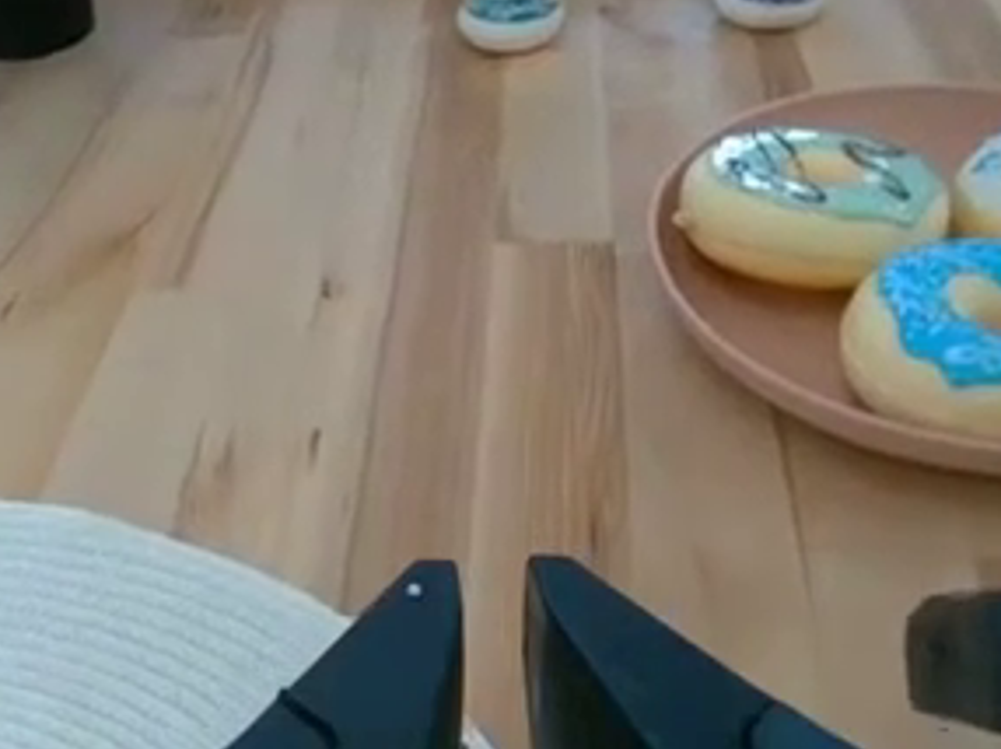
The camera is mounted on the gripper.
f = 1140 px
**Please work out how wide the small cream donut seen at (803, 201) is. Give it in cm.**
8.0 centimetres.

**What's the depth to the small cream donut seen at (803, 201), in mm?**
344 millimetres.

